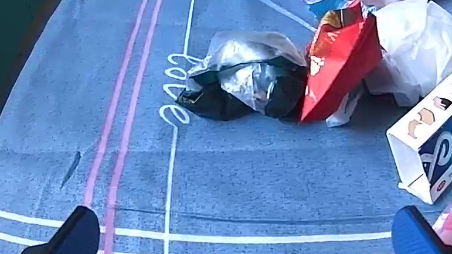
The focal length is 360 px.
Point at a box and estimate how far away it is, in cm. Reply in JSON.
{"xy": [432, 151], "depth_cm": 17.7}
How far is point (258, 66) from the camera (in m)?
0.204
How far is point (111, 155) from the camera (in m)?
0.207
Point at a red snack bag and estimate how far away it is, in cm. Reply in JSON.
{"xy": [345, 50], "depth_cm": 18.2}
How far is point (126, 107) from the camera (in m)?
0.232
